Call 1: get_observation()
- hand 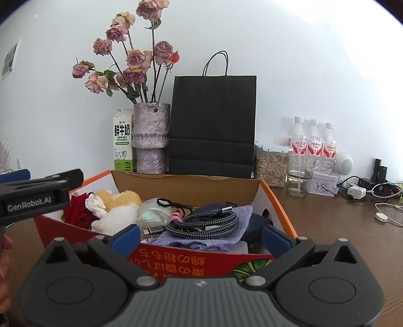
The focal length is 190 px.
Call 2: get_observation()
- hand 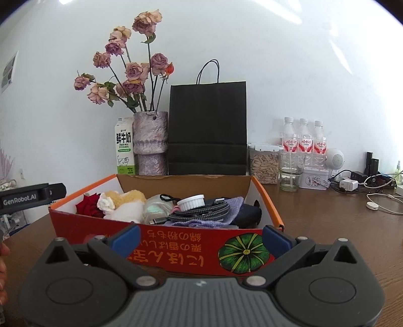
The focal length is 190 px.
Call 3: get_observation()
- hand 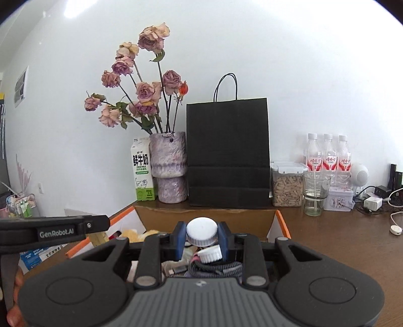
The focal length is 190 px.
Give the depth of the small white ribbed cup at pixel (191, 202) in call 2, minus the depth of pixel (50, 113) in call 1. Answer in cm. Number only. -47.4
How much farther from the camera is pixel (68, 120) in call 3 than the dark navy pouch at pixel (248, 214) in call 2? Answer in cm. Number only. 57.2
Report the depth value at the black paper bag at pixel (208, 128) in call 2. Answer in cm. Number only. 56.9
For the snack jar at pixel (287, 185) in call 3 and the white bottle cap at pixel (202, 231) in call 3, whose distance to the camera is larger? snack jar
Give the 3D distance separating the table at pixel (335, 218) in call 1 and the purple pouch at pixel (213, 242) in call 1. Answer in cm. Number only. 34.3
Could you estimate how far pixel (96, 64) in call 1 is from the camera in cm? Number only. 62.2
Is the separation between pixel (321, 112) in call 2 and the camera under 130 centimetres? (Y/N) Y.
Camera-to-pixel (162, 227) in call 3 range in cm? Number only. 42.4
